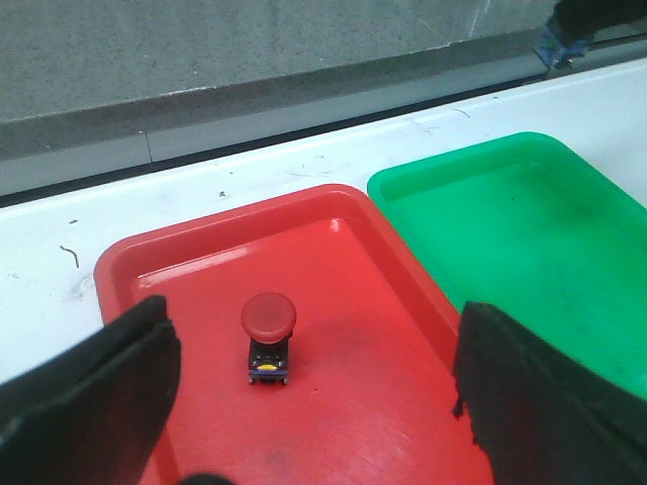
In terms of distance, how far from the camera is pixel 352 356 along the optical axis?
0.41 m

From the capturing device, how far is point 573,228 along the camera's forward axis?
0.53m

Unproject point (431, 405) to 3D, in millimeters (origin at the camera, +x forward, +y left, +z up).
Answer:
(381, -82, -142)

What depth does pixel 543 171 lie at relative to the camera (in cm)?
59.5

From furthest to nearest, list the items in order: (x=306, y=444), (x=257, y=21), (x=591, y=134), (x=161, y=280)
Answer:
(x=591, y=134), (x=257, y=21), (x=161, y=280), (x=306, y=444)

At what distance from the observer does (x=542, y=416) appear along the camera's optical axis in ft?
0.26

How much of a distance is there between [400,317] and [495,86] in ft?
1.45

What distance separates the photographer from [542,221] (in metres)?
0.53

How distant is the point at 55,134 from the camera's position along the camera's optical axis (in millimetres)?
471

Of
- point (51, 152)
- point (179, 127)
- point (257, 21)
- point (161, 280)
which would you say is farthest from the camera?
point (257, 21)

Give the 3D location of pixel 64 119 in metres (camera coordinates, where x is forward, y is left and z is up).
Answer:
(0.465, 0.242, 0.093)

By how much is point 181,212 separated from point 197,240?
0.220 ft

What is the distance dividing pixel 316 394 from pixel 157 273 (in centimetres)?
18.4

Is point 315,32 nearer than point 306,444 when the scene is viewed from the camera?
No

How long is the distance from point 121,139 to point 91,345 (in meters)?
0.47

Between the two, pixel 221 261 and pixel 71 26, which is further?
pixel 71 26

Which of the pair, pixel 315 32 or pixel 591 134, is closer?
pixel 315 32

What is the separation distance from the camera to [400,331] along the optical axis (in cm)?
42.5

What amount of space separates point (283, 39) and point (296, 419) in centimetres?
42.5

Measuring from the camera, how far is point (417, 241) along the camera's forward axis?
466mm

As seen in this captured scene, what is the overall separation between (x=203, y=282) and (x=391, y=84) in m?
0.34

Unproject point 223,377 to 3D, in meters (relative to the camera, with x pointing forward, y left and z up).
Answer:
(0.386, 0.078, -0.122)

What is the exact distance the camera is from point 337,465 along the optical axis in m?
0.35
